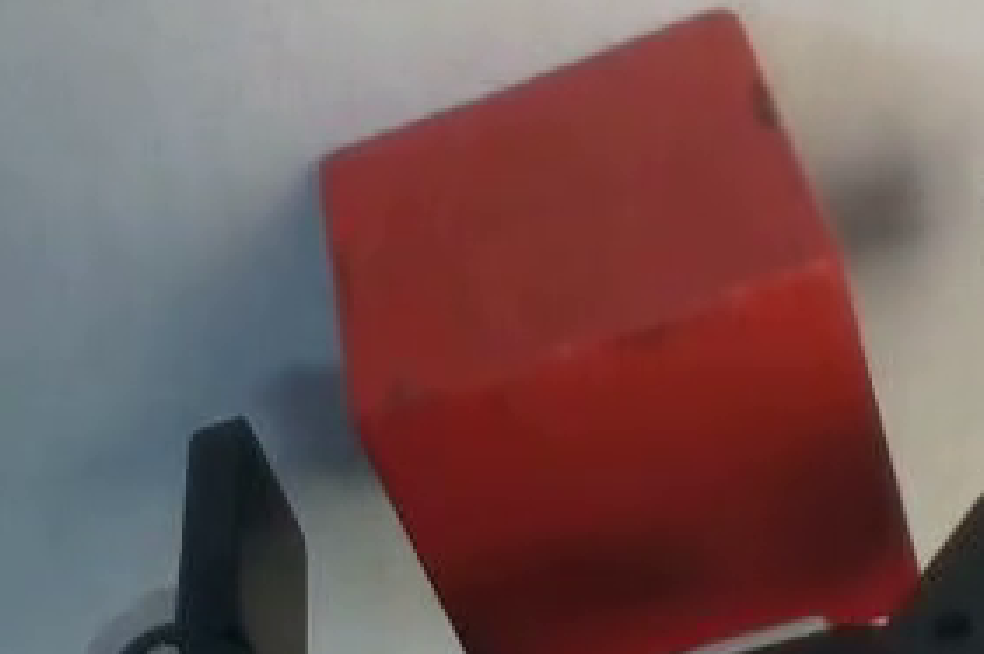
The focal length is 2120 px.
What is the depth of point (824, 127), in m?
0.247
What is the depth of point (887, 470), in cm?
21.5
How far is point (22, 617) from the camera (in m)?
0.288
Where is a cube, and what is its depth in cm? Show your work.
Position in the image: (607, 330)
Opposite edges: (370, 455), (849, 296)
Apparent size = √((849 − 370)² + (455 − 296)²) = 505 px
Physical size ≈ 4.8 cm
Distance = focal length × physical size / apparent size = 2120 × 4.8 / 505 = 20.2 cm
